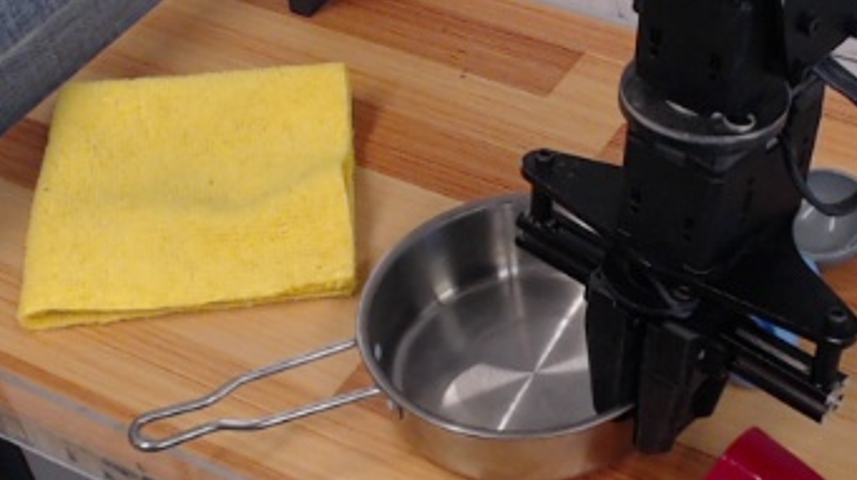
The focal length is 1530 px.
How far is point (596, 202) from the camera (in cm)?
39.6
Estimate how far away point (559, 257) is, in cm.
41.5
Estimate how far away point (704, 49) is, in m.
0.339
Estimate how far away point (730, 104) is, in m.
0.343
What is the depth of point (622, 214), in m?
0.381
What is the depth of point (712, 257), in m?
0.373
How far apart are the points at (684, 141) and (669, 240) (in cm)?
3.6
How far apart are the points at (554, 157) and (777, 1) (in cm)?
10.2
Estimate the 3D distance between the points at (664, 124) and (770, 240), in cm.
5.8
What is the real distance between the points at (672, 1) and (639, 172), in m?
0.048
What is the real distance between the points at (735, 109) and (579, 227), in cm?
8.4
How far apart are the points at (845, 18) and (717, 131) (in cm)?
4.2
